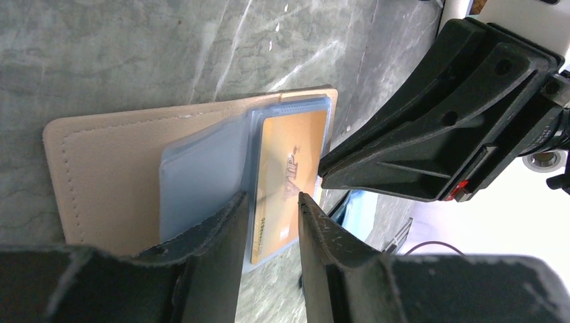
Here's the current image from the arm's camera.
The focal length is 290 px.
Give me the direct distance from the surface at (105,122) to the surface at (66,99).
Around 1.2 cm
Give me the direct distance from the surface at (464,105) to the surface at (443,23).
Around 27.6 cm
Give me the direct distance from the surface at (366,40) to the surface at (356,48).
Around 1.7 cm
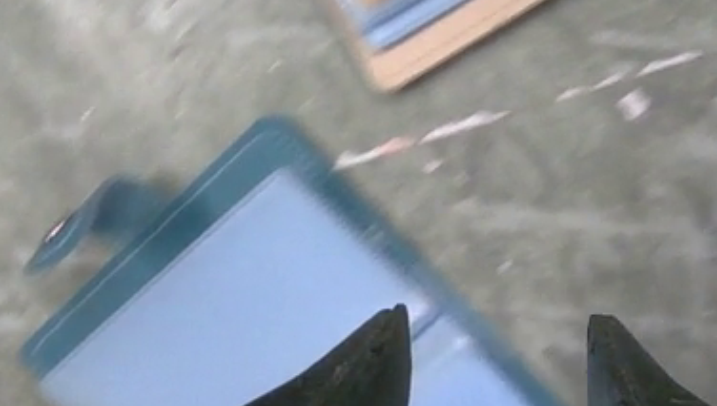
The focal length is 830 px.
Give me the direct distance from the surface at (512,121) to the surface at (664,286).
Around 6.8 cm
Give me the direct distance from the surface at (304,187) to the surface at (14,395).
Around 11.5 cm
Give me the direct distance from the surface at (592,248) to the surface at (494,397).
Around 5.2 cm
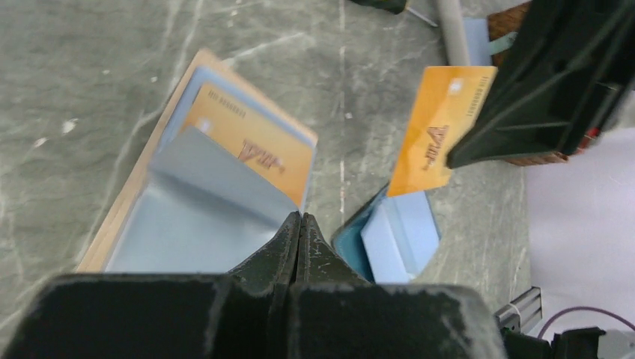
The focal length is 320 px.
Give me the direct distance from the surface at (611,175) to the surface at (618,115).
Around 59.0 cm
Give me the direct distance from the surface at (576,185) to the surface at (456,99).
Around 68.4 cm
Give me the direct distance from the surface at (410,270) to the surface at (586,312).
Around 59.7 cm
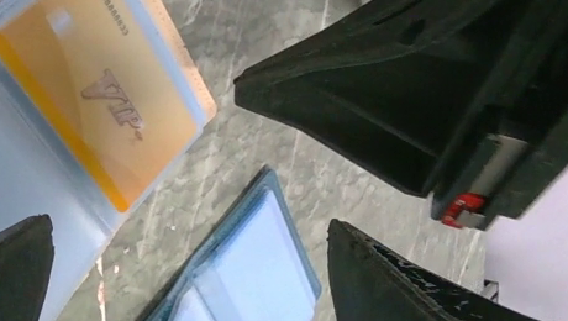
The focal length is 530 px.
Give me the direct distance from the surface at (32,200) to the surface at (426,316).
Around 14.3 cm
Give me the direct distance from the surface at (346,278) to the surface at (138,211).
Around 13.0 cm
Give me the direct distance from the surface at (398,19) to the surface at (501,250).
Around 69.0 cm
